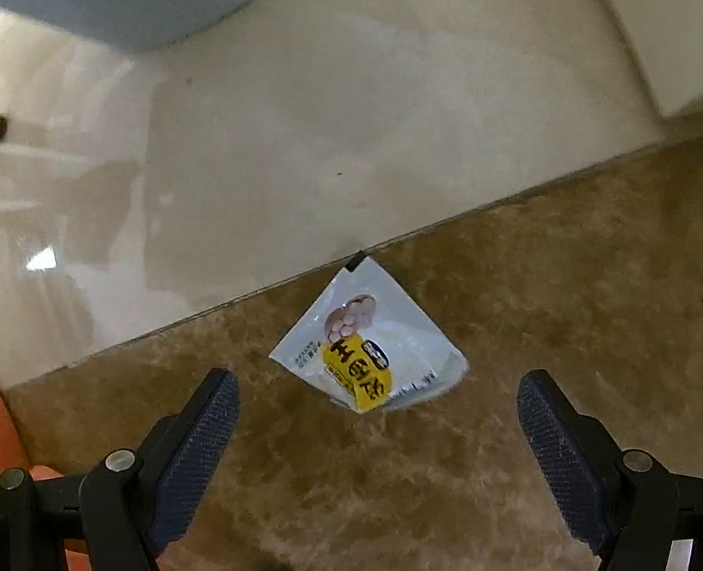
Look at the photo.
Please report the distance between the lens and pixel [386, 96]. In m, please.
~0.166 m
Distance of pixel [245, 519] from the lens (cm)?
~20.0 cm
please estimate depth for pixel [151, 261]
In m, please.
~0.200 m
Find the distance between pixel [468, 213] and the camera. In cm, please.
~16.1 cm
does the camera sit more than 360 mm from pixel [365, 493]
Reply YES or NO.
NO
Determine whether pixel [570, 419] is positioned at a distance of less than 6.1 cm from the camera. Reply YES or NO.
NO
